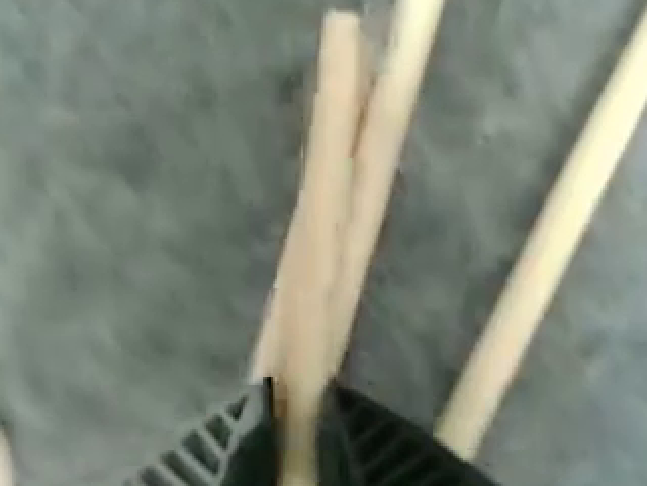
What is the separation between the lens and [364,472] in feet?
0.357

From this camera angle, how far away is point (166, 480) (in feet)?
0.342

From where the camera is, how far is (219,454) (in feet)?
0.363

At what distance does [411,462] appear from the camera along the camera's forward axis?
110 mm

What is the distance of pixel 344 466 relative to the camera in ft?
0.372

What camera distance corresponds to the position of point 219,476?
0.106 m
